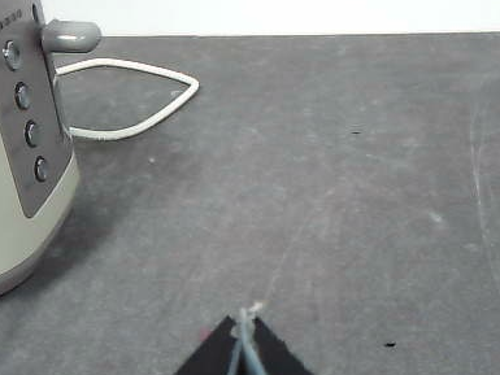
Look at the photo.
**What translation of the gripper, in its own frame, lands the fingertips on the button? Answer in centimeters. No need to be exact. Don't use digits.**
left: twelve centimetres, up: four centimetres, forward: eighteen centimetres

